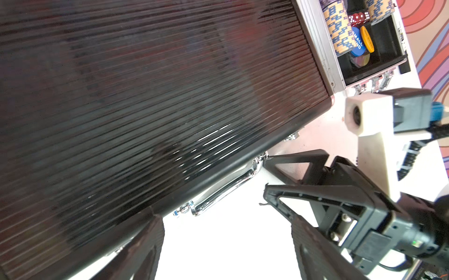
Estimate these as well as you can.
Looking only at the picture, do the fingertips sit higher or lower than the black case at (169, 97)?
Lower
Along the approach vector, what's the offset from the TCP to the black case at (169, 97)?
~0.059 m
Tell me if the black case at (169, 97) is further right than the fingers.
No
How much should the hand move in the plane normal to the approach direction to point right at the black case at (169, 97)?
0.042 m to the left and 0.059 m up
